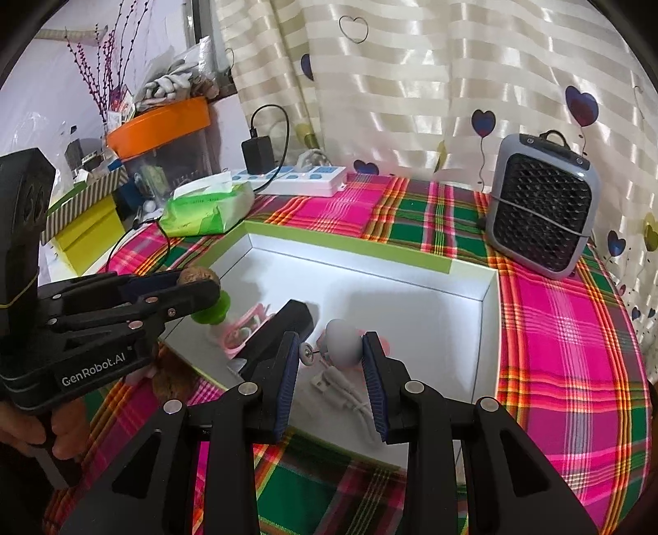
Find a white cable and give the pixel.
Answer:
(350, 395)

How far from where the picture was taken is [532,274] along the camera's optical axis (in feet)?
0.664

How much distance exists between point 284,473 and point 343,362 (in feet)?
0.257

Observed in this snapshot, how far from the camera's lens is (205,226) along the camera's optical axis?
11.60 inches

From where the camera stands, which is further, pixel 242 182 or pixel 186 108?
pixel 186 108

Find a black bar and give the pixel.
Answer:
(284, 329)

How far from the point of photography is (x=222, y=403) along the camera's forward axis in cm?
6.9

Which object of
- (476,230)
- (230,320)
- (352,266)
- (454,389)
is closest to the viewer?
(454,389)

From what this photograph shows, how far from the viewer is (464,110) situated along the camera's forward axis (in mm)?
264

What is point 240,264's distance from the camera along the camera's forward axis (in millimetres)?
252

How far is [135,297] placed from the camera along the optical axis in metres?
0.133

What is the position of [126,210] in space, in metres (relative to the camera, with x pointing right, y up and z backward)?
(-0.494, 0.160, -0.461)

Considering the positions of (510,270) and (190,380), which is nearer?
(190,380)

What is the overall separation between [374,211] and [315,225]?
0.261ft

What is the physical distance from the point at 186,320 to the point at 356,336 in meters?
0.167

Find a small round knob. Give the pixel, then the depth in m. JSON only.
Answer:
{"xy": [306, 354], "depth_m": 0.121}

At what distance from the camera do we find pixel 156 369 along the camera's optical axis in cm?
14.2

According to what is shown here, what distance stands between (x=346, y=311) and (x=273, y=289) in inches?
2.72

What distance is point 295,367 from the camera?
0.337ft

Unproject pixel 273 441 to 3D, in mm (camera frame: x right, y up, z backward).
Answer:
(-17, -52, -66)
